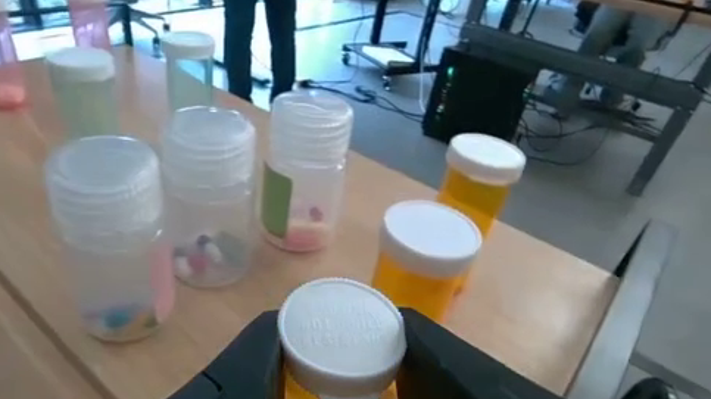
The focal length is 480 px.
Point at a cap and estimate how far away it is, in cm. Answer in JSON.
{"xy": [485, 158], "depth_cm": 16.1}
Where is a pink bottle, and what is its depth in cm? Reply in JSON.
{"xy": [3, 92], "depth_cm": 28.2}
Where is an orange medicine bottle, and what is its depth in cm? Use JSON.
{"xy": [340, 326], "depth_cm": 9.6}
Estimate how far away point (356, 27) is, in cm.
404.9
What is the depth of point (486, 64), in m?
2.405
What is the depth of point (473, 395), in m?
0.067
